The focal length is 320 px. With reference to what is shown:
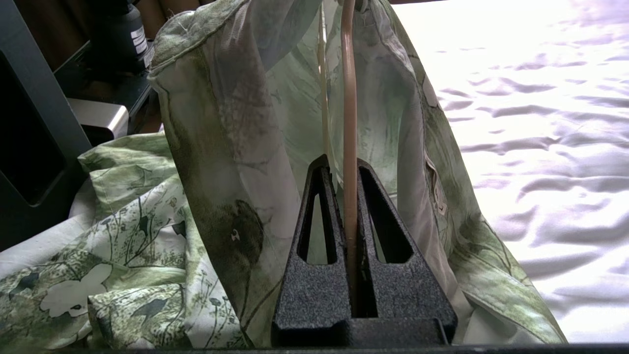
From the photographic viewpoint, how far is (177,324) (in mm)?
202

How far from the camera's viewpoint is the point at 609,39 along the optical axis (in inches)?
20.39

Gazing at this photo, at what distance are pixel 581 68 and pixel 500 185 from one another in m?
0.302

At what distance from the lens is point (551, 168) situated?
34.3 cm

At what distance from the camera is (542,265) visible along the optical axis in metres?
0.268

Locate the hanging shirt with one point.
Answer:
(236, 123)

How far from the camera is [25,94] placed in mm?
295

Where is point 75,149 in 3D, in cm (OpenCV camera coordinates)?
(-28.1, -3.2, 36.6)

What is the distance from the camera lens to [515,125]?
1.306ft

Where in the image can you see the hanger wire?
(348, 98)

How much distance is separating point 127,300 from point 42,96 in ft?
0.766

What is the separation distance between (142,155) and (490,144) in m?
0.427

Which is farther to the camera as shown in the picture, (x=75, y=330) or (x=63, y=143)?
(x=63, y=143)

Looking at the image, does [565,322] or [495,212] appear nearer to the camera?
[565,322]

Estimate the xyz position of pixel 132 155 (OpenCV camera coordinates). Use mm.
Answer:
(-225, -27, 385)

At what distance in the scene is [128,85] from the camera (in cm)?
53.5

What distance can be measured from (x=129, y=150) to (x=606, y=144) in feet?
1.848

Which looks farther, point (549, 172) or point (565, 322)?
point (549, 172)

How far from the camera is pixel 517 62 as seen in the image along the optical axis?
507 mm
